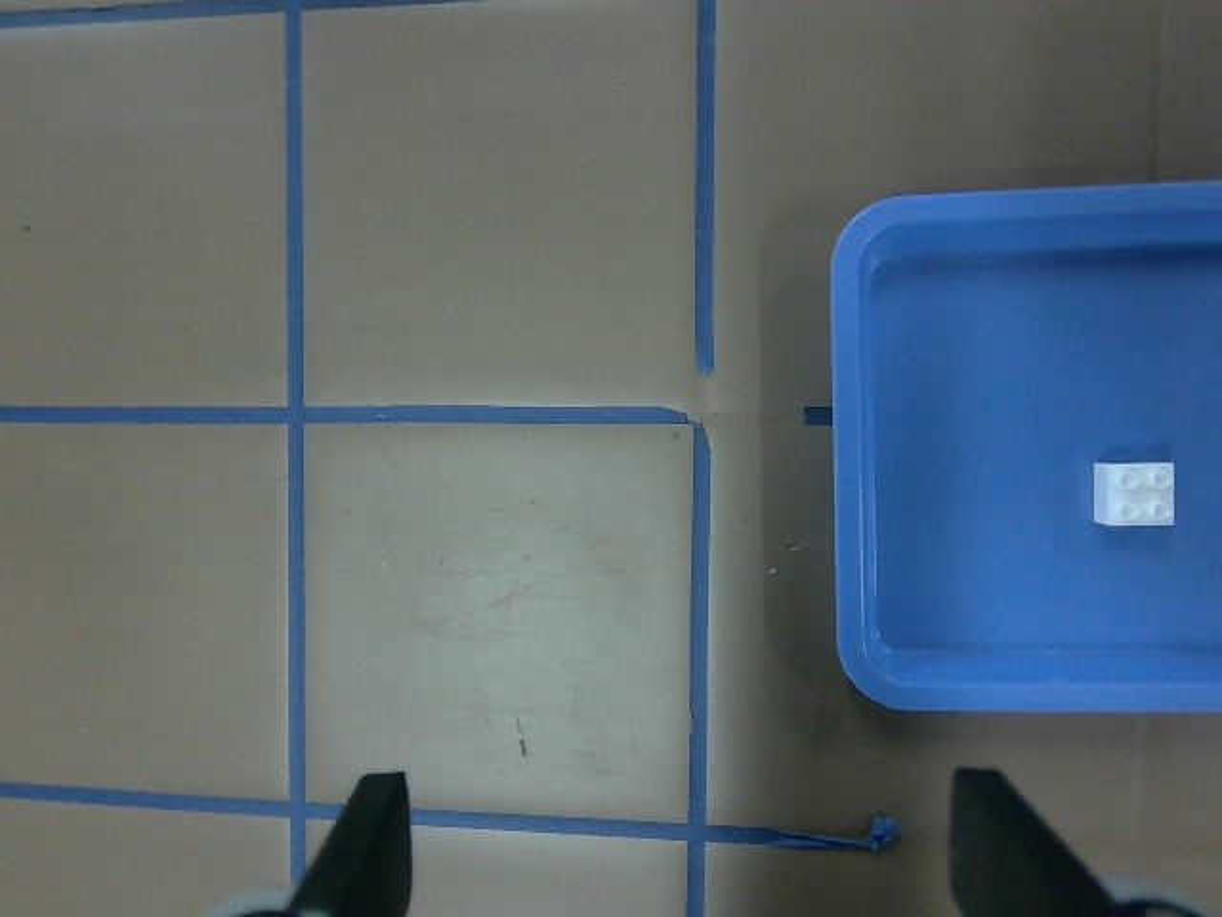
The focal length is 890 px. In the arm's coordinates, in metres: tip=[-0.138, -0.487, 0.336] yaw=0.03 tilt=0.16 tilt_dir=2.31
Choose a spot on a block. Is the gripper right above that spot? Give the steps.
Block: at (1135, 491)
Where the gripper would land: (706, 566)
Offset right in the image ~ 0.220 m
Offset up in the image ~ 0.038 m
Image right, in the arm's axes = (cos(yaw), sin(yaw)) = (cos(0.03), sin(0.03)) = (1.000, 0.030)
Image up, in the arm's axes = (-sin(yaw), cos(yaw)) = (-0.030, 1.000)
Move = offset right * image right + offset up * image up = 0.220 * (1.000, 0.030) + 0.038 * (-0.030, 1.000) = (0.219, 0.045) m
New position = tip + move = (-0.138, -0.487) + (0.219, 0.045) = (0.081, -0.442) m
Length of the move = sqrt(0.219**2 + 0.045**2) = 0.224 m
Lined up (within 0.02 m)? 0.224 >= 0.02, so no
